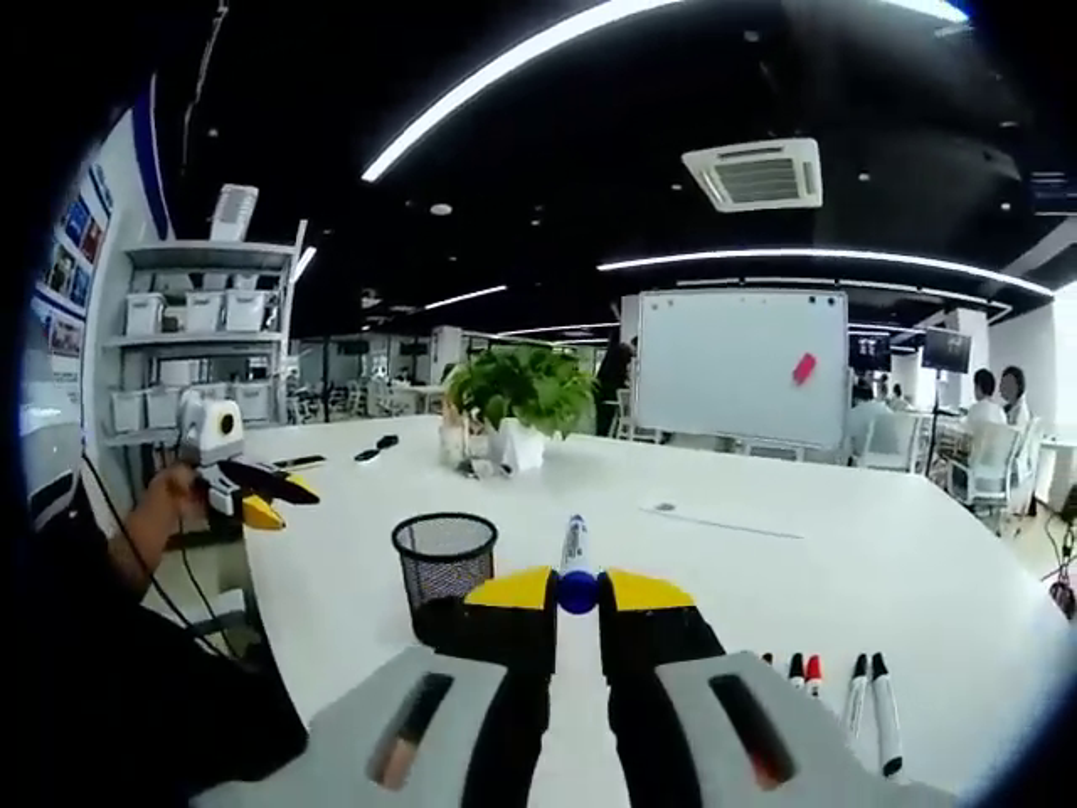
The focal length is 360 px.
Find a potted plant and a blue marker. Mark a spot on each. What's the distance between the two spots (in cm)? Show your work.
Potted plant: at (529, 394), depth ≈ 77.5 cm
Blue marker: at (578, 588), depth ≈ 10.7 cm
Difference across the image ≈ 12.4 cm
Depth difference = 77.5 - 10.7 = 66.8 cm
Total distance = √(difference across the image² + depth difference²) = √(12.4² + 66.8²) = 67.9 cm
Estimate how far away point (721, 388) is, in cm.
132.0
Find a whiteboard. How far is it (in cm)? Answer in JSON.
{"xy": [719, 354], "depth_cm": 131.5}
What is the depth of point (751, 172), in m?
1.798
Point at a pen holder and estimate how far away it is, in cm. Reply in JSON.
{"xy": [440, 564], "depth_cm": 22.7}
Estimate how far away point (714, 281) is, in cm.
445.8
